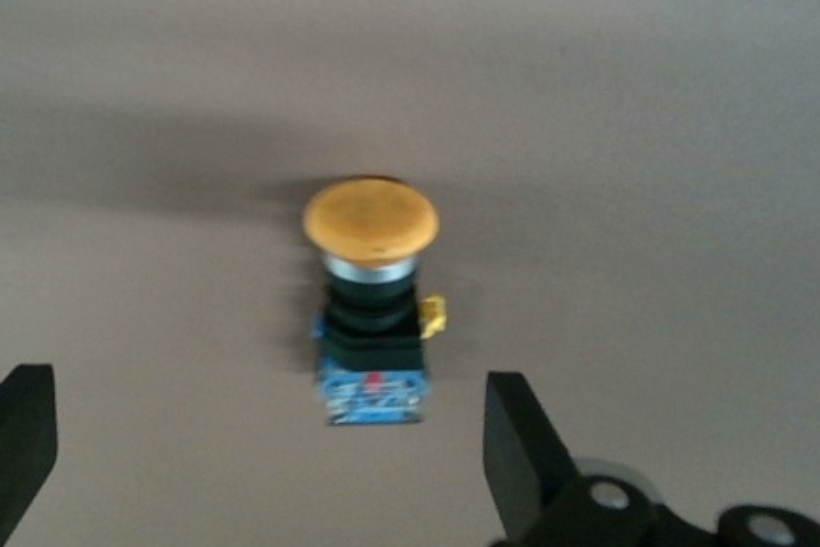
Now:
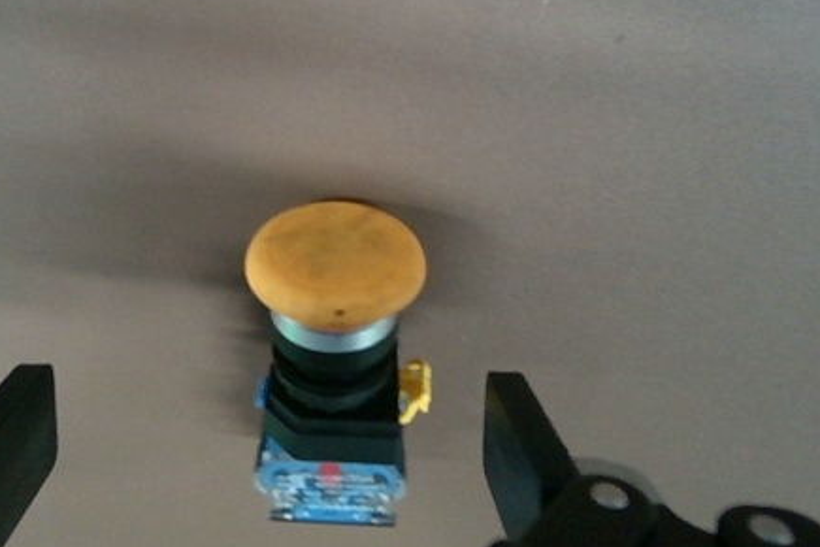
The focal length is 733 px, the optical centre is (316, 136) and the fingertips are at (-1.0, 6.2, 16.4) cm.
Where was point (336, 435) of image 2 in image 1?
[376, 349]
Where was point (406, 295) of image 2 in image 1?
[423, 237]
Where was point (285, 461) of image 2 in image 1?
[339, 373]
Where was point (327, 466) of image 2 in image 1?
[370, 375]
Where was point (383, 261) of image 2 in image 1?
[406, 215]
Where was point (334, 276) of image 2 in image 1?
[370, 226]
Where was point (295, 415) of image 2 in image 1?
[345, 336]
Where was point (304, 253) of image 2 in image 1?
[347, 213]
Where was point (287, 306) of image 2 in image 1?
[336, 248]
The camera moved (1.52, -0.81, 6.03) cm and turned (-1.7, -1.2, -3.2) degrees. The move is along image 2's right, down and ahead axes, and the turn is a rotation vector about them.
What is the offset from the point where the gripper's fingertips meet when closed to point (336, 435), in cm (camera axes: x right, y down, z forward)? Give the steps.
Match in image 1: (376, 349)
Lens distortion: small
Corrected for the turn = (376, 349) rotated by (1.7, 1.2, 3.2) degrees = (380, 329)
Parallax in y = 329 − 435 = -106 px
Pixels from centre = 329 − 136 = 193 px
Depth = (focal length × move down − pixels from centre × move ahead) ÷ parallax = (733 × (-0.81) − 193 × 6.03) ÷ (-106) = (-593.73 − 1163.79) ÷ (-106) = -1757.52 ÷ (-106) = 16.6 cm
Right of the camera = (x − centre x) × depth ÷ focal length = (336 − 316) × 16.6 ÷ 733 = 0.5 cm
Down from the camera = (y − centre y) × depth ÷ focal length = (435 − 136) × 16.6 ÷ 733 = 6.8 cm
From the fingertips = (right, down, depth) − fingertips = (0.5, 6.8, 16.6) − (-1.0, 6.2, 16.4) = (1.5, 0.6, 0.2) cm
Would closing now pinch that exact spot? yes
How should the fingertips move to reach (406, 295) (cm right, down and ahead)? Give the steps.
Match in image 1: (423, 237)
Lens distortion: small
Corrected for the turn = (423, 237) rotated by (1.7, 1.2, 3.2) degrees = (433, 221)
Parallax in y = 221 − 295 = -74 px
Pixels from centre = 221 − 136 = 85 px
Depth = (focal length × move down − pixels from centre × move ahead) ÷ parallax = (733 × (-0.81) − 85 × 6.03) ÷ (-74) = (-593.73 − 512.55) ÷ (-74) = -1106.28 ÷ (-74) = 14.9 cm
Right of the camera = (x − centre x) × depth ÷ focal length = (406 − 316) × 14.9 ÷ 733 = 1.8 cm
Down from the camera = (y − centre y) × depth ÷ focal length = (295 − 136) × 14.9 ÷ 733 = 3.2 cm
From the fingertips = (right, down, depth) − fingertips = (1.8, 3.2, 14.9) − (-1.0, 6.2, 16.4) = (2.8, -3.0, -1.5) cm
Would closing now pinch that exact spot? no
